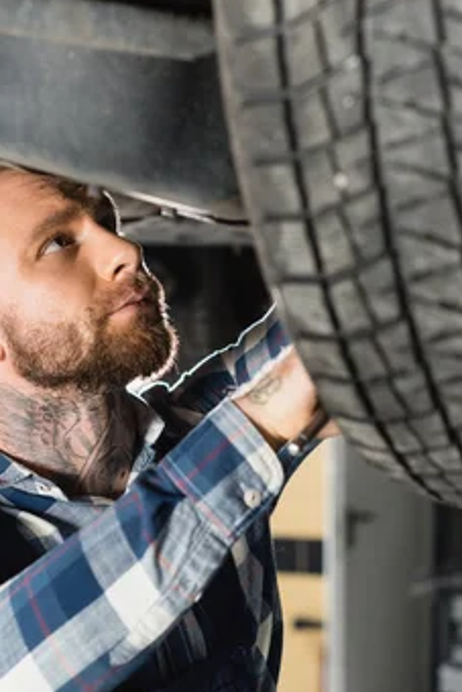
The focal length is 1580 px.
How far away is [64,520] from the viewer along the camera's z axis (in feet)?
3.95

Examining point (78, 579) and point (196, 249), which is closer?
point (78, 579)

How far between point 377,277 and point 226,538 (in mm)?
200

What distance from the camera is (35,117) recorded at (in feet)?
2.96

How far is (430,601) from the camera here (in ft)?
17.9

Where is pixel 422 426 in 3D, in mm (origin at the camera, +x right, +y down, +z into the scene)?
(98, 41, 814)

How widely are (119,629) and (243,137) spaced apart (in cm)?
30

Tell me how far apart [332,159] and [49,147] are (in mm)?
234

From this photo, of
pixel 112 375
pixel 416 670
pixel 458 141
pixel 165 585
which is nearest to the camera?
pixel 458 141

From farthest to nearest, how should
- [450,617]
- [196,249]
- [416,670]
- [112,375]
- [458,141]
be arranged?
1. [416,670]
2. [450,617]
3. [196,249]
4. [112,375]
5. [458,141]

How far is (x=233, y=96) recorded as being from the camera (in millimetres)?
738

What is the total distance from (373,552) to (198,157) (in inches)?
168

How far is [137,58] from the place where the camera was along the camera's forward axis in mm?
887

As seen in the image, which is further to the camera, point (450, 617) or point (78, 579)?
point (450, 617)

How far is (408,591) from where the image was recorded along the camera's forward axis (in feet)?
17.3

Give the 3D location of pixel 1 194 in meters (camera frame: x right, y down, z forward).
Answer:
(-0.18, -0.12, 1.22)

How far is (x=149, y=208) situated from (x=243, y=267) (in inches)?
29.5

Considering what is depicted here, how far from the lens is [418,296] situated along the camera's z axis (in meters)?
0.74

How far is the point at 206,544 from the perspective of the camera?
2.88 ft

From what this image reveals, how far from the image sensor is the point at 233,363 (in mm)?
1372

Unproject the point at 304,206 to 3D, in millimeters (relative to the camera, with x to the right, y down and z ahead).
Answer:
(34, -65, 745)

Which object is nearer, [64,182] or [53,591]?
[53,591]

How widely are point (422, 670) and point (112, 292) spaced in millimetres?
4454
